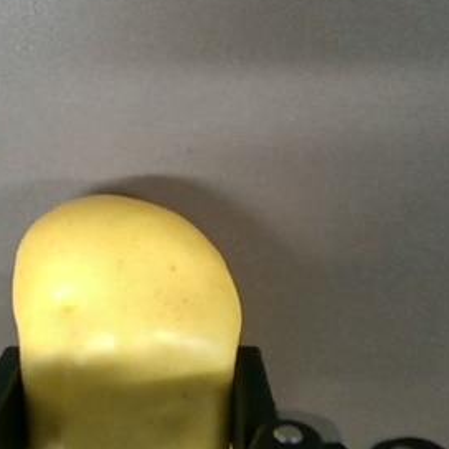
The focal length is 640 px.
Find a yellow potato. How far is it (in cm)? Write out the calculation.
Location: (126, 293)
Edges: (22, 375), (233, 375)
Size in pixels = 233 - 22 = 211 px
Physical size: about 4.5 cm
Depth = focal length * physical size / size in pixels = 640 * 4.5 / 211 = 13.6 cm
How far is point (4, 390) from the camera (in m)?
0.14
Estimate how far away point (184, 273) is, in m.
0.14
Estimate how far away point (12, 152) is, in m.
0.16
